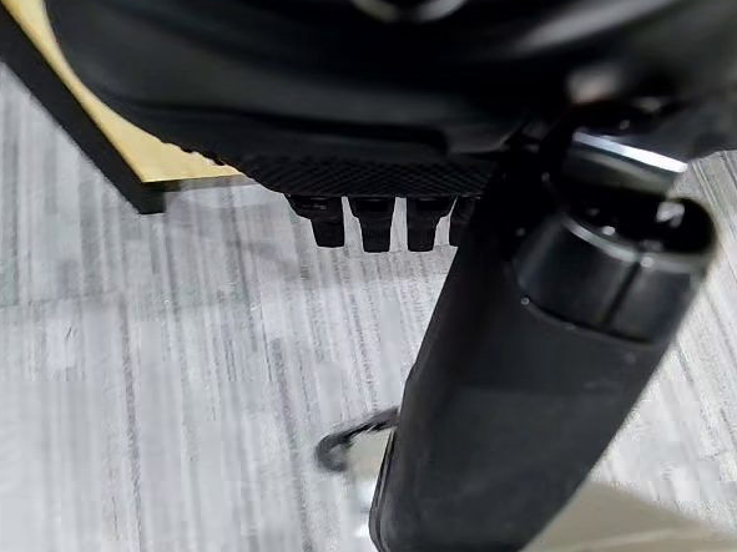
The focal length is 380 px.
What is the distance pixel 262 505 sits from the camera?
547 millimetres

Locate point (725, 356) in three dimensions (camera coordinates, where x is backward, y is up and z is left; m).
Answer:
(-0.688, -0.159, -0.703)

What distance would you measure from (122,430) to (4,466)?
15.5 cm

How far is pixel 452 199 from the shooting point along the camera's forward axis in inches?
4.32

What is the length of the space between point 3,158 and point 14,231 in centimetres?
13.7

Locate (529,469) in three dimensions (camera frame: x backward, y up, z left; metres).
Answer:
(-0.059, -0.032, -0.027)

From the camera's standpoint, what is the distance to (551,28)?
0.138 ft

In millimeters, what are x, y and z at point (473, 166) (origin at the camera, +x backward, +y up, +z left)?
(-65, 19, -18)

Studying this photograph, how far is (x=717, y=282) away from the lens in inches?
29.20

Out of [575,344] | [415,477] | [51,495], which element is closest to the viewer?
[575,344]

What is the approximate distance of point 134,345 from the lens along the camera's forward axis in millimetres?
603

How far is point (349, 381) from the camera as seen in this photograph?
1.997 feet

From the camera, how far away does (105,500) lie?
0.537m

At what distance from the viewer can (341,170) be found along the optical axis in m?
0.072

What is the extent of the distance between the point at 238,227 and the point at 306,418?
13.39 inches

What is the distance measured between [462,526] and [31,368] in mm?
726

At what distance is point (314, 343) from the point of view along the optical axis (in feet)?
2.049

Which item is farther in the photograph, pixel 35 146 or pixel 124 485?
pixel 35 146

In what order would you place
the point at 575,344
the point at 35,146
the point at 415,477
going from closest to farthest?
the point at 575,344 → the point at 415,477 → the point at 35,146

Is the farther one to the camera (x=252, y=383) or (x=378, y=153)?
(x=252, y=383)

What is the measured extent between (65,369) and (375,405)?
18.17 inches

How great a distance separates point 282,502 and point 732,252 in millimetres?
1020
